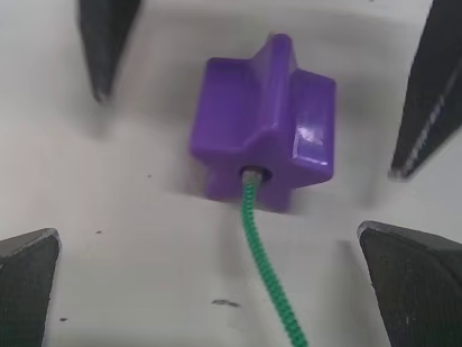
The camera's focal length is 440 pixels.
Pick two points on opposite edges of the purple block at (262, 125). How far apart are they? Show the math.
Real size ~ 3.8 cm
Edge pixels: (261, 202), (264, 45)
Apparent size = sqrt((264 - 261)**2 + (202 - 45)**2) = 157 px
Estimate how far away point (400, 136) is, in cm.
10.2
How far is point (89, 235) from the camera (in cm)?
11.0
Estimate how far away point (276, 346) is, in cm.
9.7
